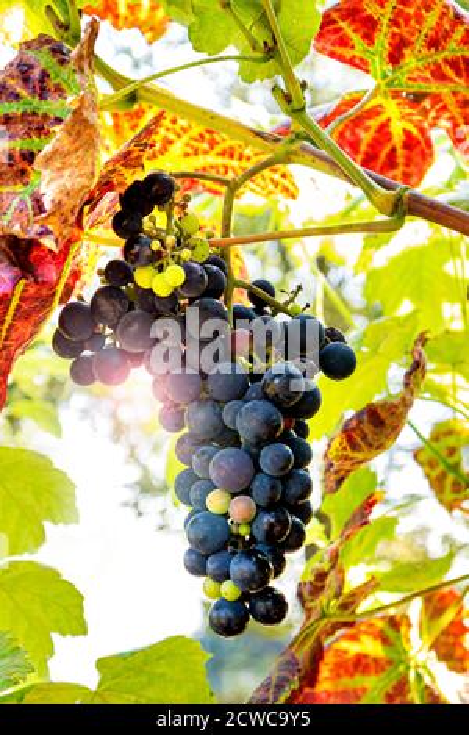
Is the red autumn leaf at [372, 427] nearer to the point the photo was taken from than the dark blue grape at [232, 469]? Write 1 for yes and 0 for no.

0

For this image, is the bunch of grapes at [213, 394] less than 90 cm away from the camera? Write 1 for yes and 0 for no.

1

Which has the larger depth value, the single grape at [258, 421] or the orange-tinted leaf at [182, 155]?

The orange-tinted leaf, it's more distant.

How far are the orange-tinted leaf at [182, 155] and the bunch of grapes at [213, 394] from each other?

It's about 19.2 cm.

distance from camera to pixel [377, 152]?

About 76.4 cm from the camera.

